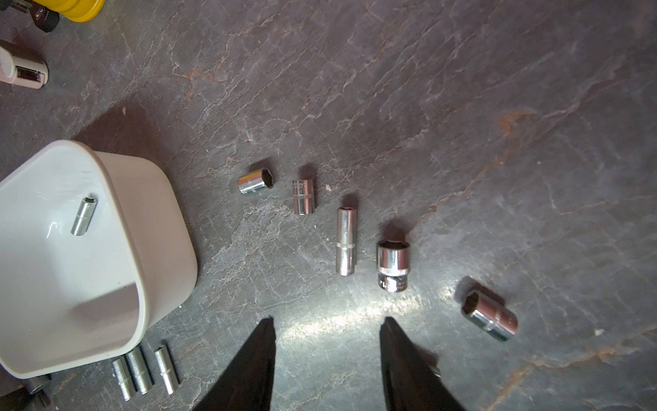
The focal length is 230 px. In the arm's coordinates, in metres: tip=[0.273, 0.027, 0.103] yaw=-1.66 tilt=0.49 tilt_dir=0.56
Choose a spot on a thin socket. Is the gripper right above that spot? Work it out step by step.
Thin socket: at (345, 244)
Spot straight below the gripper: (362, 259)
Error right in the picture ≈ -0.011 m
Error up in the picture ≈ 0.014 m
Picture right, in the arm's axes = (cos(yaw), sin(yaw)) = (cos(-1.66), sin(-1.66)) = (-0.089, -0.996)
Picture up, in the arm's axes = (-sin(yaw), cos(yaw)) = (0.996, -0.089)
Move = error right * picture right + error up * picture up = -0.011 * (-0.089, -0.996) + 0.014 * (0.996, -0.089) = (0.015, 0.010) m
Goal = tip + move = (0.273, 0.027) + (0.015, 0.010) = (0.288, 0.037) m
Length of the move = sqrt(0.015^2 + 0.010^2) = 0.018 m
Lined up (within 0.02 m)? 0.018 < 0.02, so yes
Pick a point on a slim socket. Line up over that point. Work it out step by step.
Slim socket: at (165, 365)
Spot straight below the gripper: (362, 259)
Error right in the picture ≈ -0.210 m
Error up in the picture ≈ -0.129 m
Picture right, in the arm's axes = (cos(yaw), sin(yaw)) = (cos(-1.66), sin(-1.66)) = (-0.089, -0.996)
Picture up, in the arm's axes = (-sin(yaw), cos(yaw)) = (0.996, -0.089)
Move = error right * picture right + error up * picture up = -0.210 * (-0.089, -0.996) + (-0.129) * (0.996, -0.089) = (-0.110, 0.221) m
Goal = tip + move = (0.273, 0.027) + (-0.110, 0.221) = (0.163, 0.248) m
Length of the move = sqrt((-0.110)^2 + 0.221^2) = 0.247 m
Lined up before the move (within 0.02 m)? 0.247 >= 0.02, so no
